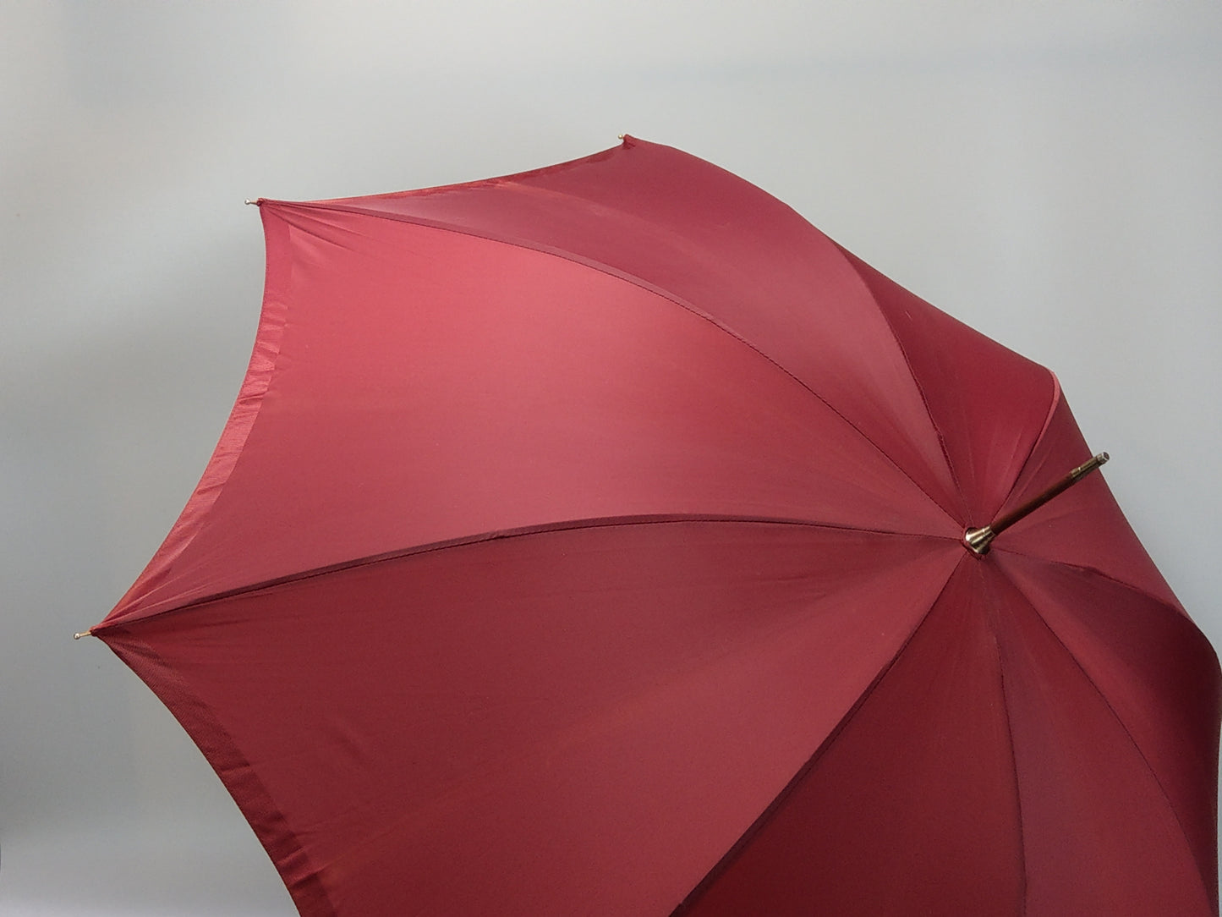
[request] How far is the umbrella rib near column 488, row 538 from where the picture was taken in centimetres?
[reply] 97.9 centimeters
[request] If you measured straight from the umbrella rib near column 488, row 538 to the umbrella fabric panel near column 502, row 412 with a ruler, what would you get in centimetres?
[reply] 8.6 centimeters
[request] What's the distance to the umbrella fabric panel near column 502, row 412 from the camera position in centimetres?
[reply] 101.8 centimeters
[request] Camera distance of the spot at pixel column 636, row 575 in centimetres?
[reply] 97.9 centimeters
[request] Estimate depth: the spot at pixel column 550, row 412. Give it in centimetres.
[reply] 101.6 centimeters
